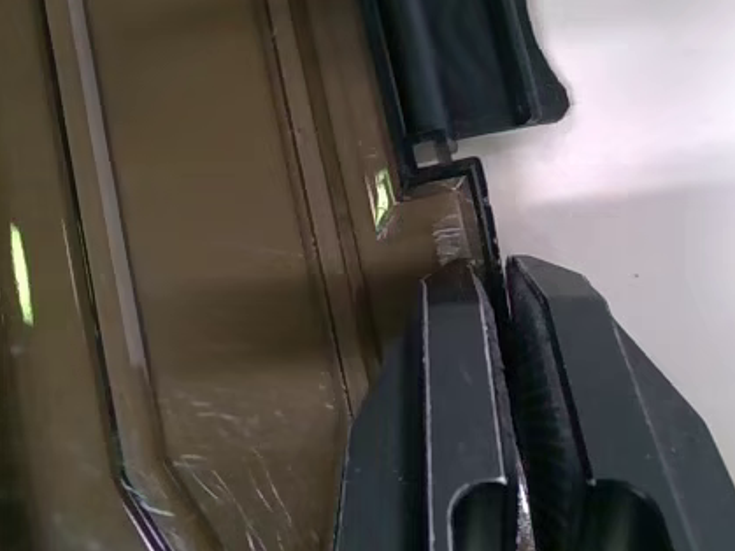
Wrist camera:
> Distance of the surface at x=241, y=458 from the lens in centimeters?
Its depth is about 9.9cm.
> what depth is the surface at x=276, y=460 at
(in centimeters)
9.9cm or so.
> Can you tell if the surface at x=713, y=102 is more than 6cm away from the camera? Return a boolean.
True
